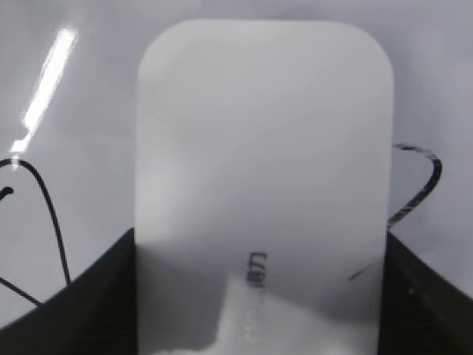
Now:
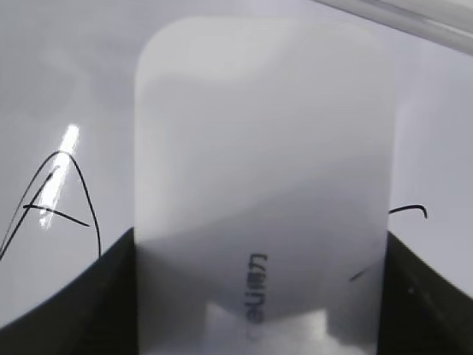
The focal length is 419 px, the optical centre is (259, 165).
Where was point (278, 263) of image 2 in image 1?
moved
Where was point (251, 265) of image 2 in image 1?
moved
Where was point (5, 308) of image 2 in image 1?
out of view
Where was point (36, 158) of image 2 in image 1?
out of view
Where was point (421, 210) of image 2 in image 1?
out of view
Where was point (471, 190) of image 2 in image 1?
out of view
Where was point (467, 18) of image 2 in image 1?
out of view
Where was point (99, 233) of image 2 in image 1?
hidden
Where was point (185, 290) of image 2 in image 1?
moved
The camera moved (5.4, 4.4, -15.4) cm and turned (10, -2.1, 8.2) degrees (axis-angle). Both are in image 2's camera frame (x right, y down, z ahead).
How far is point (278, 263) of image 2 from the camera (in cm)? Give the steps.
Same point in image 1: it moved, so can't triangulate
Estimated depth ~ 11.1 cm
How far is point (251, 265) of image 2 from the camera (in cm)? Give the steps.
Same point in image 1: it moved, so can't triangulate
Estimated depth ~ 11.1 cm
